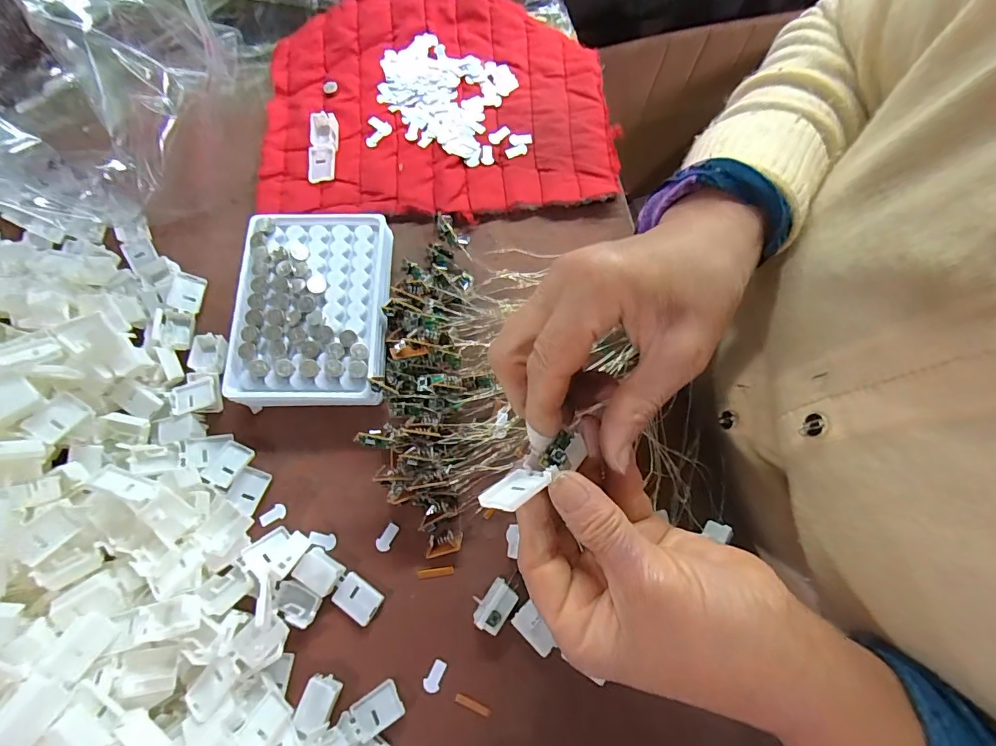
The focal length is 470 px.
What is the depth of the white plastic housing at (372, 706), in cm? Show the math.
Edges: (351, 728), (399, 694)
Actual size ≈ 3.3 cm
Size in pixels = sqrt((399 - 351)^2 + (728 - 694)^2) = 59 px
Depth = focal length * actual size / size in pixels = 470 * 3.3 / 59 = 26.3 cm
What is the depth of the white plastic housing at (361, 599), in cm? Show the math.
Edges: (337, 584), (375, 614)
Actual size ≈ 3.0 cm
Size in pixels = sqrt((375 - 337)^2 + (614 - 584)^2) = 48 px
Depth = focal length * actual size / size in pixels = 470 * 3.0 / 48 = 29.4 cm
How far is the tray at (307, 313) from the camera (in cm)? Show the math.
Edges: (303, 214), (303, 406)
Actual size ≈ 13.1 cm
Size in pixels = 406 - 214 = 192 px
Depth = focal length * actual size / size in pixels = 470 * 13.1 / 192 = 32.1 cm
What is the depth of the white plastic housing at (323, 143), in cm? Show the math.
Edges: (324, 111), (320, 183)
Actual size ≈ 5.6 cm
Size in pixels = sqrt((324 - 320)^2 + (183 - 111)^2) = 72 px
Depth = focal length * actual size / size in pixels = 470 * 5.6 / 72 = 36.6 cm
